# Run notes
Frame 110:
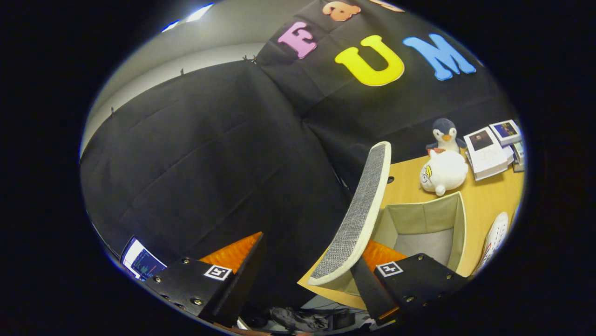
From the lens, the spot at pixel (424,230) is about 298 mm away.
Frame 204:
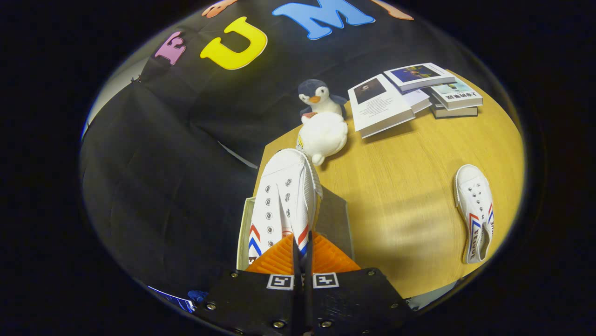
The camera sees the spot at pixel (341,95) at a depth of 635 mm.
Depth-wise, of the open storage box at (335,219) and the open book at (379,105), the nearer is the open storage box.
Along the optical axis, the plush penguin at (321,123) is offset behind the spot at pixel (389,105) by 106 mm.
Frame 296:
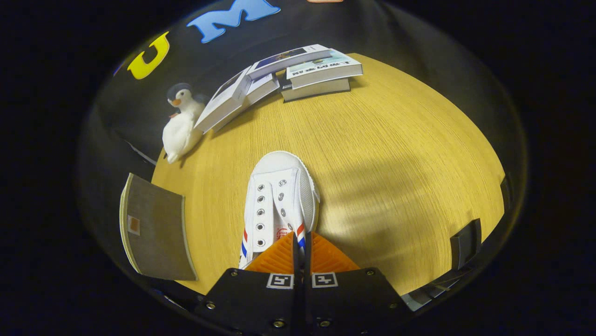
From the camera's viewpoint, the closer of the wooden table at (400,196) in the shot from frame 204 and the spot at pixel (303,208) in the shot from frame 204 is the spot at pixel (303,208) in the shot from frame 204.
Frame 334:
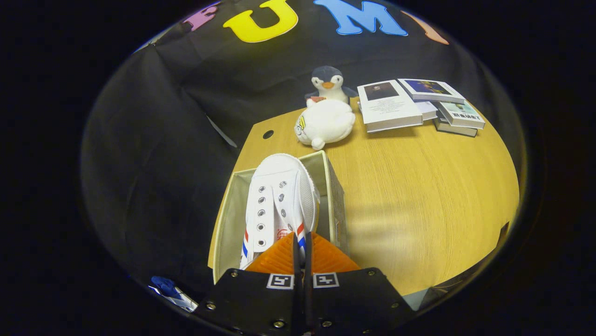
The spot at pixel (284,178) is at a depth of 174 mm.
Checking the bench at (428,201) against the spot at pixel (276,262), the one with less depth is the spot at pixel (276,262).
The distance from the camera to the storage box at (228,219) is 241 mm.
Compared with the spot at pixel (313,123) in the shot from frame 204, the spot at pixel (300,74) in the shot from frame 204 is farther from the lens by 115 mm.
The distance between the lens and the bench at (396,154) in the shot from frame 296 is 199 mm.
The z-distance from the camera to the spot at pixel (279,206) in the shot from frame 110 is 852 mm.
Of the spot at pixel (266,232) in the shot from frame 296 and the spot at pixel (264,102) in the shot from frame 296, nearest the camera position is the spot at pixel (266,232) in the shot from frame 296.
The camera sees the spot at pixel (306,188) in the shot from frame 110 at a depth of 963 mm.
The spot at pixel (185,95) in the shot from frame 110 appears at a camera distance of 542 mm.
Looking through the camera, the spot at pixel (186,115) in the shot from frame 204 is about 736 mm away.
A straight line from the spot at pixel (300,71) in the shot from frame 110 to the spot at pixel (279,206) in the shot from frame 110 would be 983 mm long.
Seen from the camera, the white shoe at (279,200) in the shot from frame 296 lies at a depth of 163 mm.
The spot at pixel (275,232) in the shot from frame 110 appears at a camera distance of 823 mm.
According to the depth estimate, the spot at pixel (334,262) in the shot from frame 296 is 88 mm from the camera.
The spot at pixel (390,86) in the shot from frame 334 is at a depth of 404 mm.
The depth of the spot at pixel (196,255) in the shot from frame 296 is 242 mm.
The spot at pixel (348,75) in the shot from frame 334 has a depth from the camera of 539 mm.
